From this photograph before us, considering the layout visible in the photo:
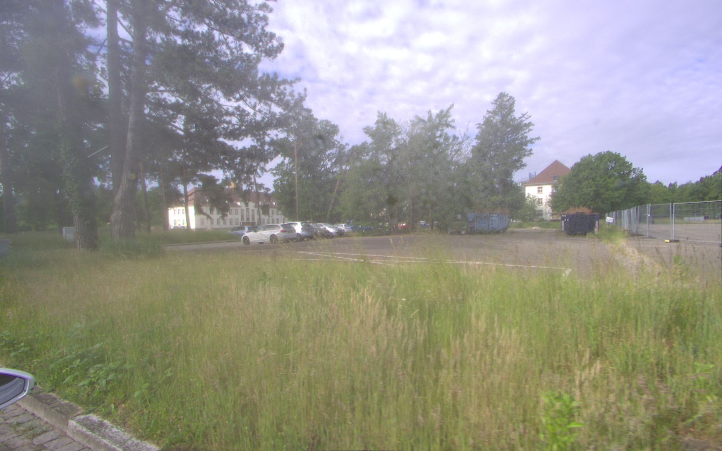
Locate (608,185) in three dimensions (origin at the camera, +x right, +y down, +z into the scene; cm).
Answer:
(4424, -804, 6616)

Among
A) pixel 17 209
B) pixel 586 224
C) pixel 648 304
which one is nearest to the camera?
pixel 648 304

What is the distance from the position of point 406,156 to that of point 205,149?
56.8ft

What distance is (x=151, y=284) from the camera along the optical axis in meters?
5.30

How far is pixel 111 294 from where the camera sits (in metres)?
4.45

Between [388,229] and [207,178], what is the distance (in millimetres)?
23719

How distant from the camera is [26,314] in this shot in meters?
5.37

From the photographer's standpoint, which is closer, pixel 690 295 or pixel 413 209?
pixel 690 295

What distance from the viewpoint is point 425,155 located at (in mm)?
34045

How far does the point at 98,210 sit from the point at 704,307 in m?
18.0

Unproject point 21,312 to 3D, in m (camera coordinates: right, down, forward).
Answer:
(-4.78, 1.09, 5.19)

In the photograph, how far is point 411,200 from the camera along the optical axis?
1228 inches

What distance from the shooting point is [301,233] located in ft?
95.6

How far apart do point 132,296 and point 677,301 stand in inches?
251

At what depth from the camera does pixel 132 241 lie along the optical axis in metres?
12.6

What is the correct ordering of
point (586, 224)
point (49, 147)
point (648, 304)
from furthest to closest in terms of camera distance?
1. point (49, 147)
2. point (586, 224)
3. point (648, 304)

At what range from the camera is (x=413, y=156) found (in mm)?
32425

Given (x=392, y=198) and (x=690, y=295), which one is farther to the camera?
(x=392, y=198)

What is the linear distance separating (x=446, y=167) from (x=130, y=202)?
2159 centimetres

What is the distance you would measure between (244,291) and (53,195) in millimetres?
43181

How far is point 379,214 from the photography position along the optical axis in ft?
115

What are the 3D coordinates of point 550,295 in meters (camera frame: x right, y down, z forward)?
(2.24, 0.73, 4.38)

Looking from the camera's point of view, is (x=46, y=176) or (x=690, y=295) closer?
(x=690, y=295)
